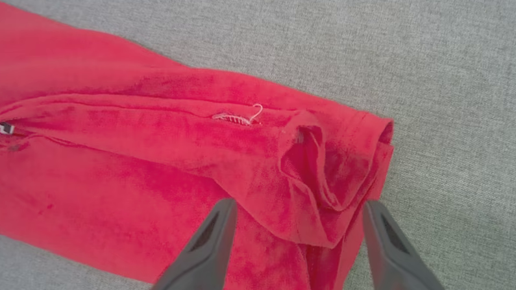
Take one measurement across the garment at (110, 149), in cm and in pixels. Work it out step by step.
Actual span ~ 13.2 cm
Opposite edges: (75, 260), (143, 49)
Span in the image = sqrt((143 - 75)**2 + (260 - 49)**2) = 222 px
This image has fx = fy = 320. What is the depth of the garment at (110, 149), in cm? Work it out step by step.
Depth = focal length * actual span / span in the image = 320 * 13.2 / 222 = 19.0 cm
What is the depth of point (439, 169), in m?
0.167
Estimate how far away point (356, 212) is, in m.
0.151
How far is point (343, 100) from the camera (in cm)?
18.0
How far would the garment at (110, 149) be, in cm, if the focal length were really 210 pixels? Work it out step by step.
Depth = focal length * actual span / span in the image = 210 * 13.2 / 222 = 12.5 cm
